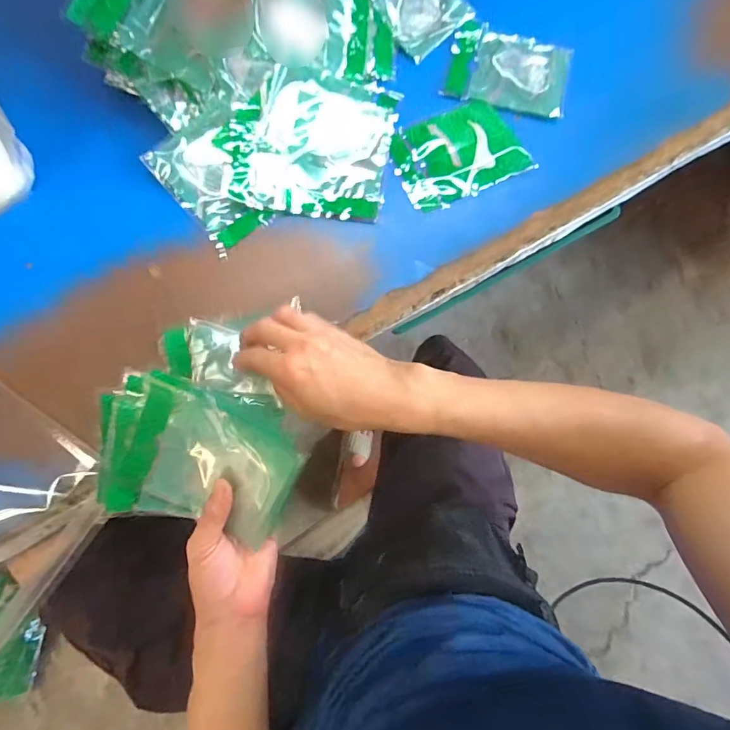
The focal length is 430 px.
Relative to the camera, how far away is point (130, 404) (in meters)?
0.341

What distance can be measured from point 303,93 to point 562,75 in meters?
0.301

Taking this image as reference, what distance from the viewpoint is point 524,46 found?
522 mm

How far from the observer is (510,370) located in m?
1.185

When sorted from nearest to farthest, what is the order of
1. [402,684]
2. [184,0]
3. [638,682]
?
[402,684] < [184,0] < [638,682]

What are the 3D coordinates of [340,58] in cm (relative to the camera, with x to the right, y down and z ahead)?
(-2.8, -33.3, 46.5)

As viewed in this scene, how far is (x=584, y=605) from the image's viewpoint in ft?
3.579

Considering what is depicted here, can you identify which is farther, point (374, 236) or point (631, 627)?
point (631, 627)

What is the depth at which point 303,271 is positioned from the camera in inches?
16.91

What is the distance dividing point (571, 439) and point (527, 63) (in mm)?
445

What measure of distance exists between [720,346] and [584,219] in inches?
42.94

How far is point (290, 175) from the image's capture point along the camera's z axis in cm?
44.3

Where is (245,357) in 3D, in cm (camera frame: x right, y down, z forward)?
(-10.4, -0.7, 36.6)

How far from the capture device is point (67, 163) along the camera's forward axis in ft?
1.526

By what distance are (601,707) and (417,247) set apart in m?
0.381

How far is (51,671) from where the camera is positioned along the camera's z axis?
959 millimetres

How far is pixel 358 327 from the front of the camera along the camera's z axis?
42.7 cm

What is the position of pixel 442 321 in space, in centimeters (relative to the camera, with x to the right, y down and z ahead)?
(21.3, -12.3, 121.6)

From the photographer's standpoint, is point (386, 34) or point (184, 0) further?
point (386, 34)

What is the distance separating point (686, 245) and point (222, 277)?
1.464 m

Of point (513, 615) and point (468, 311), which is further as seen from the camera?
point (468, 311)

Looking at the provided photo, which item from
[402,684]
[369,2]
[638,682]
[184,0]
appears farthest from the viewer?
[638,682]

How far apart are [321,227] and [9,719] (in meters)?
1.352
